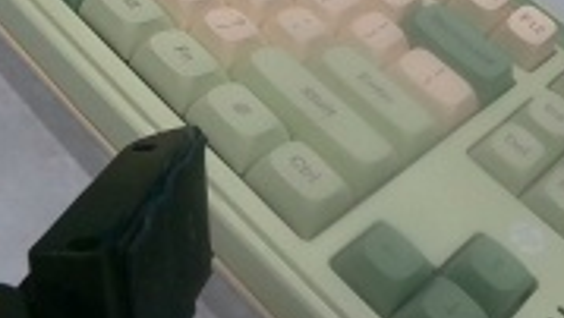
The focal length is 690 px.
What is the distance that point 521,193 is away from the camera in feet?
0.610

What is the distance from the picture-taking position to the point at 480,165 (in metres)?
0.189

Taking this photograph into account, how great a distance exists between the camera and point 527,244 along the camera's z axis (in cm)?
17.4

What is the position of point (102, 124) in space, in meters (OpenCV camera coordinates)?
(-0.047, -0.009, 0.188)

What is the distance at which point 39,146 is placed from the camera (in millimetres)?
192

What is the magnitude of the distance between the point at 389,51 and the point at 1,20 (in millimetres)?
113

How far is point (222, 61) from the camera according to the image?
0.191 meters

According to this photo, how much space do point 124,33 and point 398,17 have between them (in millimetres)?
84

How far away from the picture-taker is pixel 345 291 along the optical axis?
15.7 cm

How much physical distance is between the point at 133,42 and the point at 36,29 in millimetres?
29

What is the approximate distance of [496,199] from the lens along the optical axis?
18.2 cm

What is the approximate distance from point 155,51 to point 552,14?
0.469 ft

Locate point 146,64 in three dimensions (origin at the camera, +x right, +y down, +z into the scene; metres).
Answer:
(-0.035, -0.025, 0.186)

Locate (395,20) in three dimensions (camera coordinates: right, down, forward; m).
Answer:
(0.037, -0.044, 0.215)

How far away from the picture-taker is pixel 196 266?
101 millimetres

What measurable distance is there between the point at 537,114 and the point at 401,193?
0.052 metres

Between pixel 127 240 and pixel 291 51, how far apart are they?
5.11 inches

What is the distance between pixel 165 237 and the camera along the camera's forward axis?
86 mm
